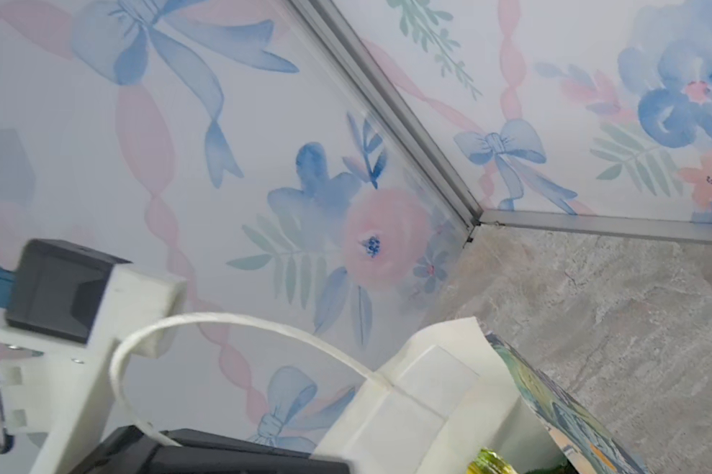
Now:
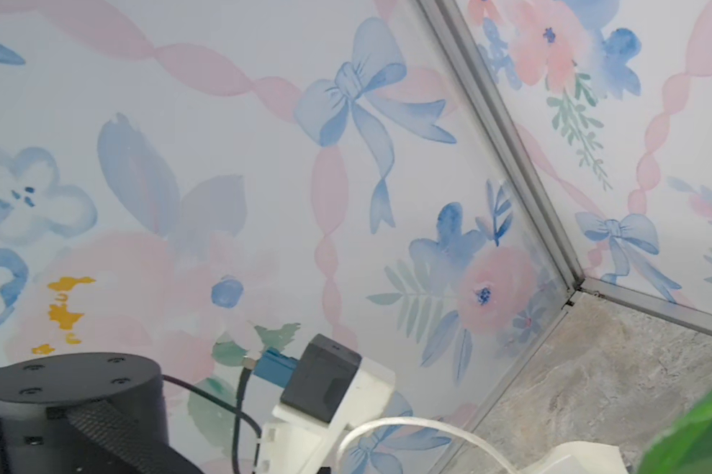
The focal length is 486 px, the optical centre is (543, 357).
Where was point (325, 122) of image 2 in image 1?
[118, 55]
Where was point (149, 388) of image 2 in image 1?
moved
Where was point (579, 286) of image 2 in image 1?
[478, 220]
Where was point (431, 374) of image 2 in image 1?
[328, 340]
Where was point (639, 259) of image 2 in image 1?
[529, 173]
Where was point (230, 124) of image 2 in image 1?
out of view
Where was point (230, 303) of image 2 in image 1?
hidden
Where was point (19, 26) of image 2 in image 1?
out of view
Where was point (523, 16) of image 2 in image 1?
out of view
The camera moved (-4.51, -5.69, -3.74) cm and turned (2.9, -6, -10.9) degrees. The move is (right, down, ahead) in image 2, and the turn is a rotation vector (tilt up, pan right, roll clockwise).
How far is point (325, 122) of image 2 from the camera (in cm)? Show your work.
Same point in image 1: (118, 55)
Lens distortion: small, but non-square pixels can throw off triangulation
Estimated depth ≈ 51.7 cm
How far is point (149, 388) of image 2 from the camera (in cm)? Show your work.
Same point in image 1: it moved, so can't triangulate
Estimated depth ≈ 21.3 cm
